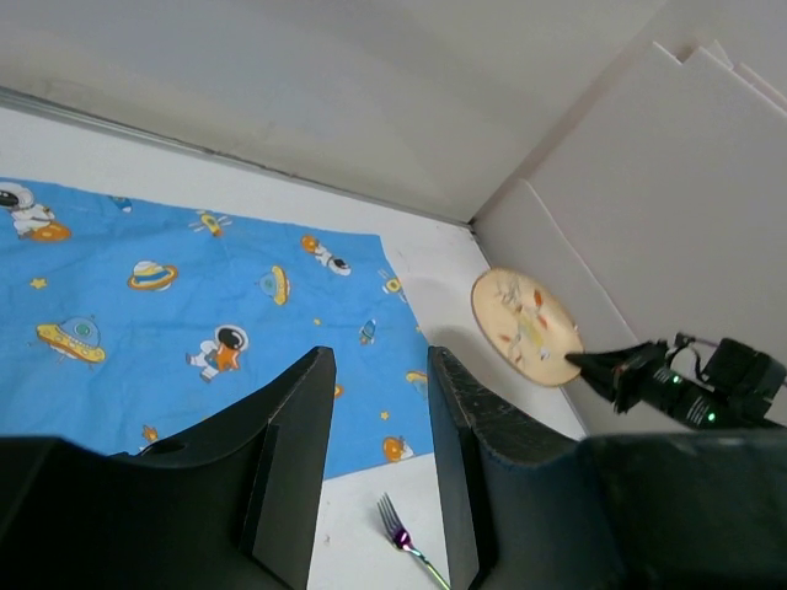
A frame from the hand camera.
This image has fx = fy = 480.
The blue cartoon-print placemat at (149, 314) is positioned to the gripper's left.
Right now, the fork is 40 cm from the gripper tips.
